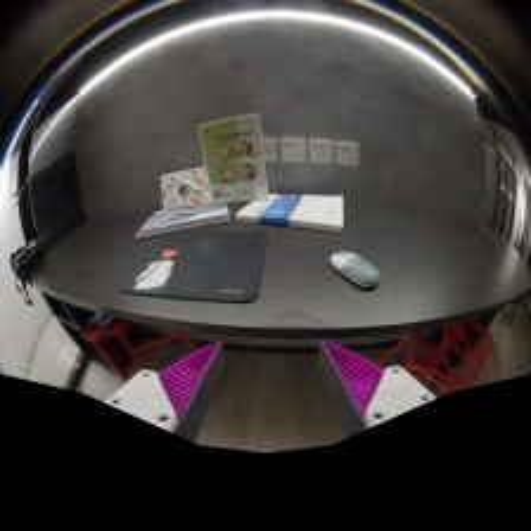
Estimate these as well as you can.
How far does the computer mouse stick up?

roughly 2.7 cm

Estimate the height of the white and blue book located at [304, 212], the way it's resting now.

roughly 3.5 cm

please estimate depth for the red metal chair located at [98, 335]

roughly 54.2 cm

